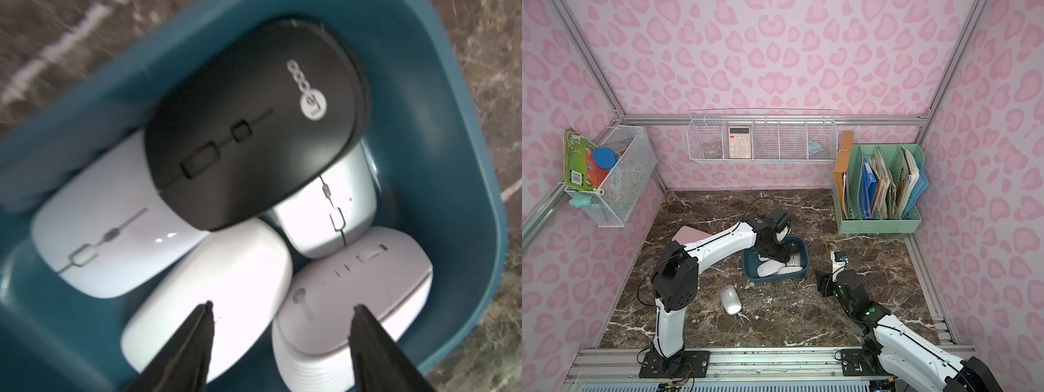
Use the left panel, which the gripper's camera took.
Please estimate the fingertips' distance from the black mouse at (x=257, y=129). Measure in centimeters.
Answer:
6.7 centimeters
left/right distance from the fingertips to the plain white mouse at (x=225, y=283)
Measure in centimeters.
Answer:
2.8 centimeters left
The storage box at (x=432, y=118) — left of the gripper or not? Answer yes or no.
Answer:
no
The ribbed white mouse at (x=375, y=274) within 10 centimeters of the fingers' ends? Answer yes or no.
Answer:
yes
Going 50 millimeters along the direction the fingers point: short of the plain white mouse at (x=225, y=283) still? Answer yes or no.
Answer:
no
